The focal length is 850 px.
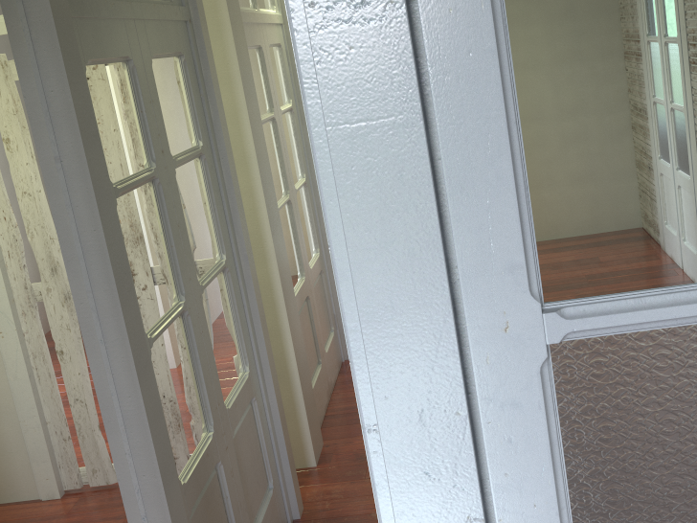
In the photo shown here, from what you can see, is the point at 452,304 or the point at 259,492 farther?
the point at 259,492

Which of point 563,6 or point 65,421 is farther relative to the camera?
point 65,421

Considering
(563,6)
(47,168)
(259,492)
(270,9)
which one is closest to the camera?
(563,6)

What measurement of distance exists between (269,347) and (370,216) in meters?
2.77

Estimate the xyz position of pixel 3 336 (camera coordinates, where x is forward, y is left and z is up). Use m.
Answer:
(4.08, 1.60, -0.34)

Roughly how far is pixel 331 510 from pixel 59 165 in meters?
2.14

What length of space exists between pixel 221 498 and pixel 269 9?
2.88 m

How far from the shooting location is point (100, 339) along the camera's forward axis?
222 cm

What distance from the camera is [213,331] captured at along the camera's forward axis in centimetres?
643

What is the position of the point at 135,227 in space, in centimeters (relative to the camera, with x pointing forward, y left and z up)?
(392, 96, 16)

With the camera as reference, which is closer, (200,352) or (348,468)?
(200,352)

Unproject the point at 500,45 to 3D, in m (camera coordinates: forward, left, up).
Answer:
(0.78, -0.14, 0.20)

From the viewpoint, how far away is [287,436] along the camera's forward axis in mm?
3645

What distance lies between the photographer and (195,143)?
3.15 meters

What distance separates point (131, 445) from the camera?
2299mm

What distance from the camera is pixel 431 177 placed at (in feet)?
2.65

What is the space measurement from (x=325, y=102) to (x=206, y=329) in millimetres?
2214

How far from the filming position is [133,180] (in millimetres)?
2487

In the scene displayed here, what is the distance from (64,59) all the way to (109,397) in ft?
2.84

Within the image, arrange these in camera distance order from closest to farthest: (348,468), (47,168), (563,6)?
(563,6), (47,168), (348,468)

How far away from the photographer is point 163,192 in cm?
270

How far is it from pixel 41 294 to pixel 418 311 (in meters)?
3.57

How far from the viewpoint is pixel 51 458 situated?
424 centimetres
